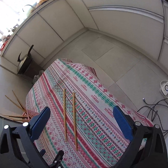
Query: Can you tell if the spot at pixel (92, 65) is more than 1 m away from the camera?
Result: No
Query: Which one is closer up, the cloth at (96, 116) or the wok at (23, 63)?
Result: cloth
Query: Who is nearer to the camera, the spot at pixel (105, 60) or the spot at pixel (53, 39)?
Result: spot at pixel (105, 60)
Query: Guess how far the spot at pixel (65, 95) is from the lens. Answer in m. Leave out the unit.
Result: 0.350
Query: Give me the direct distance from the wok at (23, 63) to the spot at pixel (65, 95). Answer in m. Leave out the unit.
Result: 0.778
